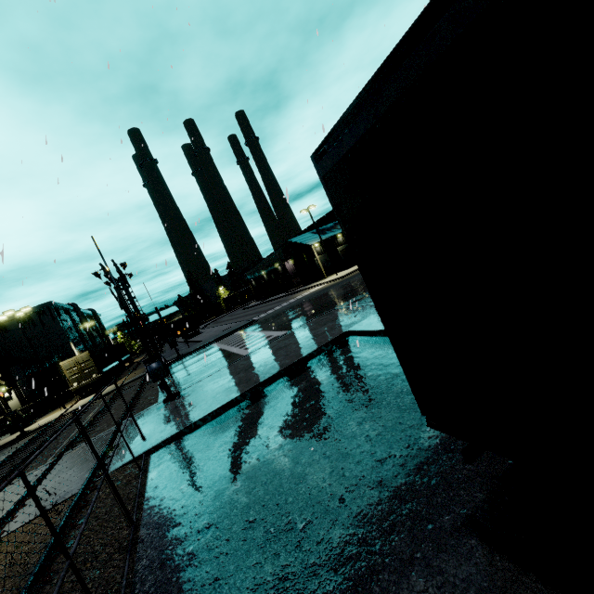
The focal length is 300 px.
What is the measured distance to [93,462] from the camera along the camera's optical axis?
877 cm

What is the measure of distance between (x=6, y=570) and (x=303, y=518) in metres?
5.54

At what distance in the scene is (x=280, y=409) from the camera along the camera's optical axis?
25.5 ft

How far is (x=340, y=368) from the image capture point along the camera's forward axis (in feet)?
28.8

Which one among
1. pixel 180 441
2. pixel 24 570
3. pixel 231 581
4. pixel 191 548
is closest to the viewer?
pixel 231 581

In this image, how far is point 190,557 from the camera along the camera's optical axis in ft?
12.6

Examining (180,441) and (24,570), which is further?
(180,441)

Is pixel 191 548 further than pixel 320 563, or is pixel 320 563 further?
pixel 191 548

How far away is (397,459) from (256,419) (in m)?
4.31

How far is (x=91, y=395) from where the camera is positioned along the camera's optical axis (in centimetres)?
2841

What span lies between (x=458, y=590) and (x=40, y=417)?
1628 inches

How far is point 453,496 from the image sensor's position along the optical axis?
3.43m

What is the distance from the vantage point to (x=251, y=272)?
71438mm

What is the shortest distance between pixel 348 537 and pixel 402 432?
6.10 feet

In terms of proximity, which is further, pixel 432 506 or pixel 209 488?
pixel 209 488

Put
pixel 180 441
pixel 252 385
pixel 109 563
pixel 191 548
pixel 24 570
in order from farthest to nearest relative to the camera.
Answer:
pixel 252 385, pixel 180 441, pixel 24 570, pixel 109 563, pixel 191 548

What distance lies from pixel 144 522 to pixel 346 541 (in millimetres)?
3626

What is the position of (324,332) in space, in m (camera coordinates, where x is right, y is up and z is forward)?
(1.09, -1.42, 11.81)

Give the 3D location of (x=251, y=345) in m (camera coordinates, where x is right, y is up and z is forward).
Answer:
(-2.79, -2.96, 18.03)

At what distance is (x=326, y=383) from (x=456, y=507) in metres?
4.92

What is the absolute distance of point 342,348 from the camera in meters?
10.5

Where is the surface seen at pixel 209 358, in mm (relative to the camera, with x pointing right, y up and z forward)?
(-6003, -4224, 20328)

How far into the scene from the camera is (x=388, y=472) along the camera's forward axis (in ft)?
13.7
